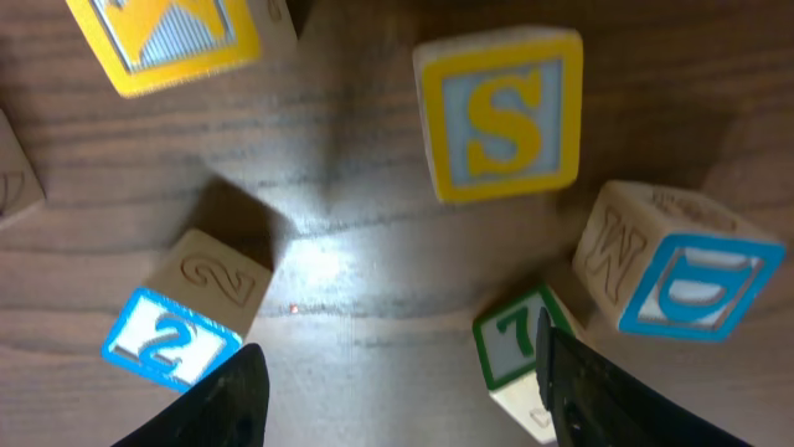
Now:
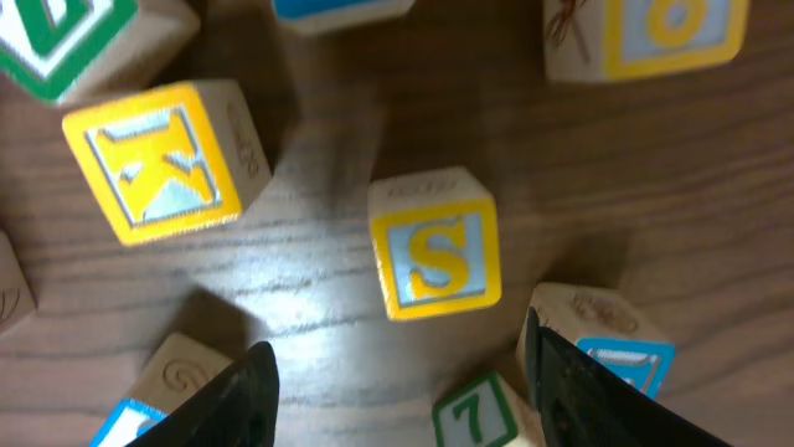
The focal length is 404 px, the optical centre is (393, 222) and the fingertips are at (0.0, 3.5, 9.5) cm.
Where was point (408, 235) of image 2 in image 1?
[468, 89]
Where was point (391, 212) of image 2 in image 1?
[449, 55]
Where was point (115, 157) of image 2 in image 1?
out of view
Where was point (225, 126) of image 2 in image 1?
out of view
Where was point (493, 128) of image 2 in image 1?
out of view
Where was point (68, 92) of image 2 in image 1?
out of view
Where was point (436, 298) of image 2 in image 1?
[497, 175]
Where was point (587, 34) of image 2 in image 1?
out of view
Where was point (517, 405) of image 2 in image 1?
[572, 322]
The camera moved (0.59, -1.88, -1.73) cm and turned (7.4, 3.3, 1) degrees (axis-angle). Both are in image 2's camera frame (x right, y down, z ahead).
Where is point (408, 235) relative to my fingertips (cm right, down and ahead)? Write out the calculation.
Match in image 1: (468, 89)
Lens distortion: small
With the camera's turn undone = (468, 89) rotated by (-7.4, -3.3, -1) degrees = (440, 145)
Parallax in y = 145 − 235 = -90 px
Pixels from centre = 145 − 222 = -77 px
Depth = (focal length × move down − pixels from centre × move ahead) ÷ parallax = (404 × (-1.88) − (-77) × (-1.73)) ÷ (-90) = (-759.52 − 133.21) ÷ (-90) = -892.73 ÷ (-90) = 9.9 cm
Right of the camera = (x − centre x) × depth ÷ focal length = (408 − 393) × 9.9 ÷ 404 = 0.4 cm
Down from the camera = (y − centre y) × depth ÷ focal length = (235 − 222) × 9.9 ÷ 404 = 0.3 cm
From the fingertips = (right, down, depth) − fingertips = (0.4, 0.3, 9.9) − (0.0, 3.5, 9.5) = (0.4, -3.2, 0.4) cm
Between the fingers? no
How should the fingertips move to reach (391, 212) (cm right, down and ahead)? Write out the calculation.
Match in image 1: (449, 55)
Lens distortion: small
With the camera's turn undone = (449, 55) rotated by (-7.4, -3.3, -1) degrees = (421, 113)
Parallax in y = 113 − 212 = -99 px
Pixels from centre = 113 − 222 = -109 px
Depth = (focal length × move down − pixels from centre × move ahead) ÷ parallax = (404 × (-1.88) − (-109) × (-1.73)) ÷ (-99) = (-759.52 − 188.57) ÷ (-99) = -948.09 ÷ (-99) = 9.6 cm
Right of the camera = (x − centre x) × depth ÷ focal length = (391 − 393) × 9.6 ÷ 404 = 0.0 cm
Down from the camera = (y − centre y) × depth ÷ focal length = (212 − 222) × 9.6 ÷ 404 = -0.2 cm
From the fingertips = (right, down, depth) − fingertips = (0.0, -0.2, 9.6) − (0.0, 3.5, 9.5) = (0.0, -3.7, 0.1) cm
Between the fingers? no
